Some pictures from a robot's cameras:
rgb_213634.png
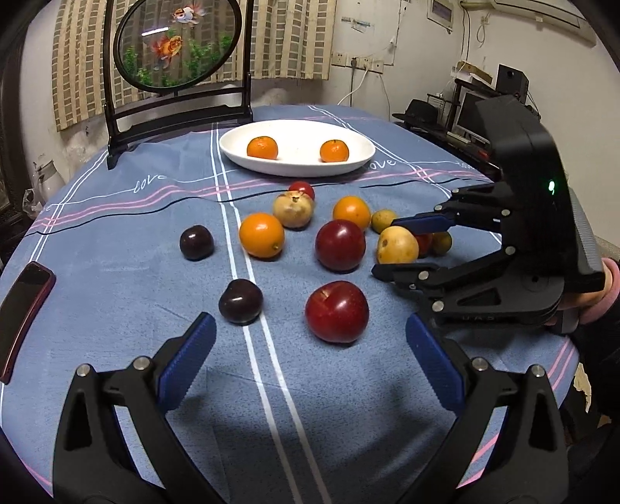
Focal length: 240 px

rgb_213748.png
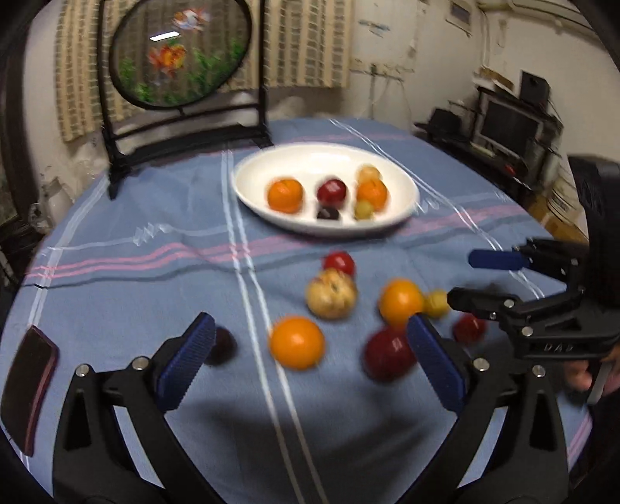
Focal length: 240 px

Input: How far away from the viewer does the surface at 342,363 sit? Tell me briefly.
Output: 15.9 cm from the camera.
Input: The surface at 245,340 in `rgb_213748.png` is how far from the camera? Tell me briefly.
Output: Roughly 16.9 cm.
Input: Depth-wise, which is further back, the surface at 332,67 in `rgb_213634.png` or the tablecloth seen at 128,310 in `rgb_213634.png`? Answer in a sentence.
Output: That would be the surface at 332,67 in `rgb_213634.png`.
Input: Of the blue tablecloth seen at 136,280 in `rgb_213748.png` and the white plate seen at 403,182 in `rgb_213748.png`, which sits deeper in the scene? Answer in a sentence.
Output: I'd go with the white plate.
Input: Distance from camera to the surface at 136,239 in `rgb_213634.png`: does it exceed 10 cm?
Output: Yes
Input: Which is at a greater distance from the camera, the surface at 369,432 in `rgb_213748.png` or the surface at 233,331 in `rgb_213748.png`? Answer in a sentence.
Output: My answer is the surface at 233,331 in `rgb_213748.png`.
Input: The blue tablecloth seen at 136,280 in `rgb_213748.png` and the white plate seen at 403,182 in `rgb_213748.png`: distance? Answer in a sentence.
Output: It comes to 37.2 cm.
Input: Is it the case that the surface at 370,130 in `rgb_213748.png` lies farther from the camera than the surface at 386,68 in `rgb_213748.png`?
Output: No
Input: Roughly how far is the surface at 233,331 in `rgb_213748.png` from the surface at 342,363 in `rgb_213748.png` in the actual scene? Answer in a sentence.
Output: That's roughly 8.8 cm.
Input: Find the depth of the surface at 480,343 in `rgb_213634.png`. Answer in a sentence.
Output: Its depth is about 14.1 cm.
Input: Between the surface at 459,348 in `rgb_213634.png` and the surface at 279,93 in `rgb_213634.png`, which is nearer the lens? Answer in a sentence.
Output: I'd say the surface at 459,348 in `rgb_213634.png`.
